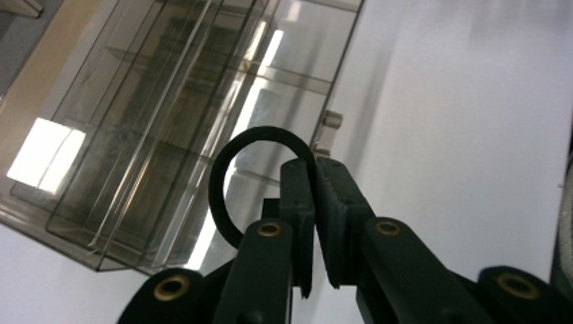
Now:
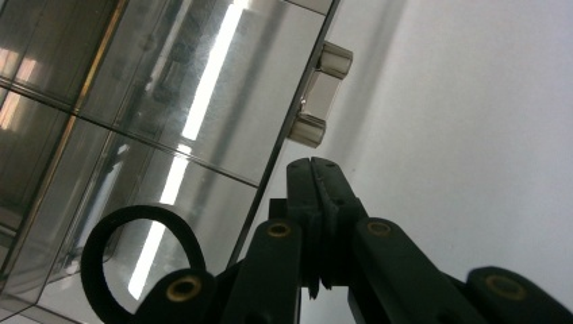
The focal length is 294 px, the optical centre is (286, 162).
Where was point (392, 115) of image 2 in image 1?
[381, 153]
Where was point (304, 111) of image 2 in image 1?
[318, 146]
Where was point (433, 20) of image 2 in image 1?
[404, 90]
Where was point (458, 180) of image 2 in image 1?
[433, 195]
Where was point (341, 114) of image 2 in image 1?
[346, 154]
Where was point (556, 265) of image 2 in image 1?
[512, 254]
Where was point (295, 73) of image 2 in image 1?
[313, 129]
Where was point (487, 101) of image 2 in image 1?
[447, 141]
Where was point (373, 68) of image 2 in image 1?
[366, 123]
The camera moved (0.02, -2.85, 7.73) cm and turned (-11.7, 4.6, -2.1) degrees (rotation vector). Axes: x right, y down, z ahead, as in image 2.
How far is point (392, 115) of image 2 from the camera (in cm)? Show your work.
Same point in image 1: (381, 153)
Lens distortion: small
Without the rotation = (381, 153) rotated by (11.7, -4.6, 2.1) degrees = (359, 96)
Shift in x = 359 - 392 = -33 px
Pixels from centre = 359 - 286 = 73 px
Depth = (focal length * move right - pixels from centre * move ahead) / shift = (294 * 0.02 - 73 * 7.73) / (-33) = (5.88 - 564.29) / (-33) = -558.41 / (-33) = 16.9 cm
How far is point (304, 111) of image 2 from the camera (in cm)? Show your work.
Same point in image 1: (318, 146)
Lens distortion: small
Without the rotation = (318, 146) rotated by (11.7, -4.6, 2.1) degrees = (297, 85)
Shift in y = 85 - 111 = -26 px
Pixels from centre = 85 - 162 = -77 px
Depth = (focal length * move down - pixels from centre * move ahead) / shift = (294 * (-2.85) - (-77) * 7.73) / (-26) = (-837.9 - (-595.21)) / (-26) = -242.69 / (-26) = 9.3 cm
